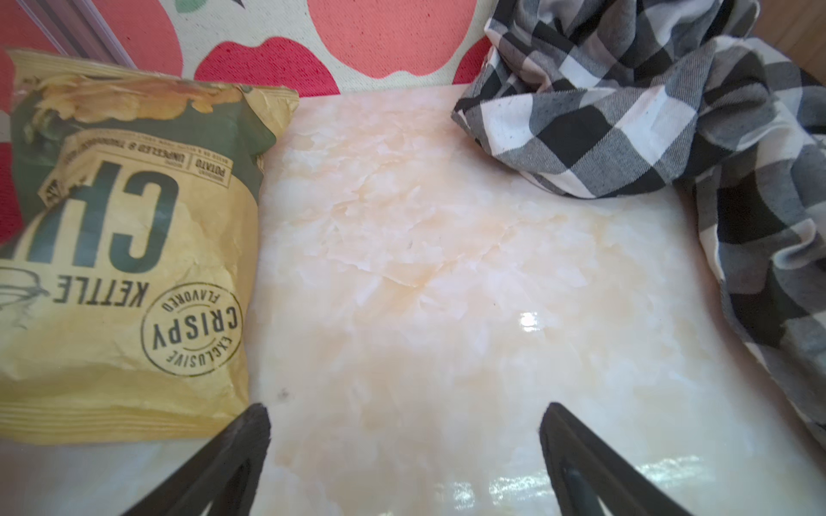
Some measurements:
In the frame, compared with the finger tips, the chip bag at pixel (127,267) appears higher.
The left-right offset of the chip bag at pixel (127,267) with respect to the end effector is 14.3 centimetres left.
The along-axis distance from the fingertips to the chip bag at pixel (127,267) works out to 6.5 centimetres.
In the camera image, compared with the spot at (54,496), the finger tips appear higher.
